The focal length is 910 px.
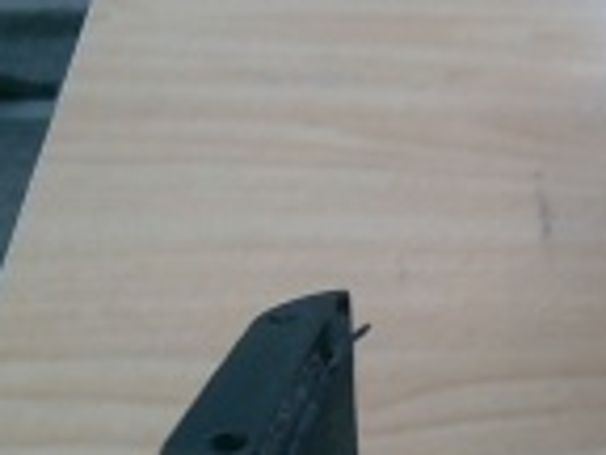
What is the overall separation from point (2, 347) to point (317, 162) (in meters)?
0.104

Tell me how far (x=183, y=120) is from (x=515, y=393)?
14.5 cm

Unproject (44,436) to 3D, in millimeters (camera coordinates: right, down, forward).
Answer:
(-58, 48, 220)

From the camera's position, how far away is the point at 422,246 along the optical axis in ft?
0.843

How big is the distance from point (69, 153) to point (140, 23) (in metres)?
0.076

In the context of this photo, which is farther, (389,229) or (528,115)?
(528,115)

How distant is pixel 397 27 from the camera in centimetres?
34.3

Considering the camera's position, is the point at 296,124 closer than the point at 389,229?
No

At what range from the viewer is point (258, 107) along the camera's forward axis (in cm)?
30.9

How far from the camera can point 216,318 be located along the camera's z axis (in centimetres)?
24.2

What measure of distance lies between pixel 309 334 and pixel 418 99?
229 millimetres

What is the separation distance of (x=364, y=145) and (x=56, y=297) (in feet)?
0.333

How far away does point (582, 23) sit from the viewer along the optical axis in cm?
34.4

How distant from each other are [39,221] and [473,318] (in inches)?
4.91

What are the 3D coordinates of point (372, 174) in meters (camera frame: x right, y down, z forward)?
(0.022, -0.016, 0.281)

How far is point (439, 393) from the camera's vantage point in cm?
21.8

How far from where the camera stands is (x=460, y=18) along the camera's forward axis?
348mm

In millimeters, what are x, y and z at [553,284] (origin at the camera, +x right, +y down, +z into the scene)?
(69, 15, 243)

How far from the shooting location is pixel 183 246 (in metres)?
0.263

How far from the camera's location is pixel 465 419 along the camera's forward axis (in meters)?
0.212
